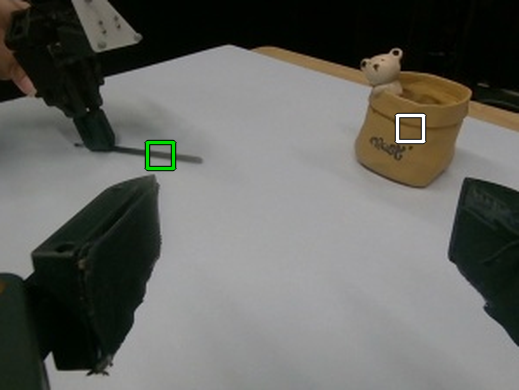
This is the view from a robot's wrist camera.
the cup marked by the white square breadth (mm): 76
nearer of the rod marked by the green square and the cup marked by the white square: cup
